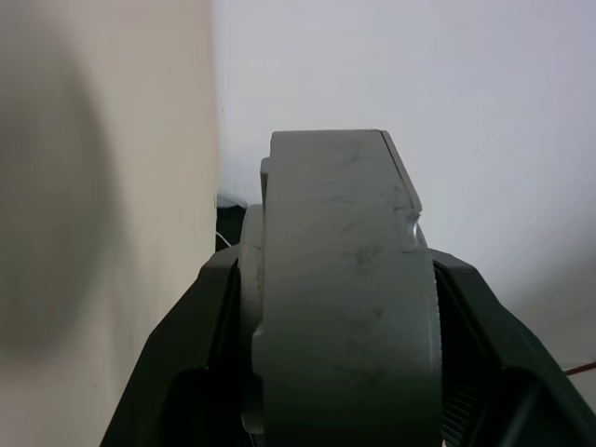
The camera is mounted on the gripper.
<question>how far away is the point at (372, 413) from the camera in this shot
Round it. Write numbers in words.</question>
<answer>two inches</answer>
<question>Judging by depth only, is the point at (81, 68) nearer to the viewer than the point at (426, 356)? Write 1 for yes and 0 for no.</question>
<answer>0</answer>
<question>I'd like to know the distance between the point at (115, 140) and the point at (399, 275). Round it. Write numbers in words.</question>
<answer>six inches</answer>
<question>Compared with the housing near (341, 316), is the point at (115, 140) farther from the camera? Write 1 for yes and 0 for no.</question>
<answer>1</answer>
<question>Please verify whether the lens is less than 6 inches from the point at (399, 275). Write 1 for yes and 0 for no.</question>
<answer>1</answer>
